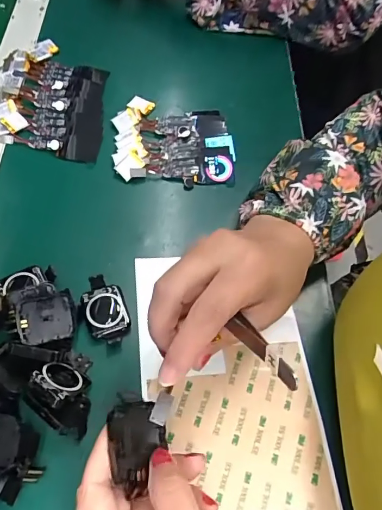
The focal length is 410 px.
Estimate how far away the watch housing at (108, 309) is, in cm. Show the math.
Endpoints: (91, 276), (114, 343)
Physical span ≈ 5.5 cm
Apparent span = sqrt((114 - 91)^2 + (343 - 276)^2) = 71 px
Distance = focal length * physical span / apparent span = 410 * 5.5 / 71 = 31.8 cm
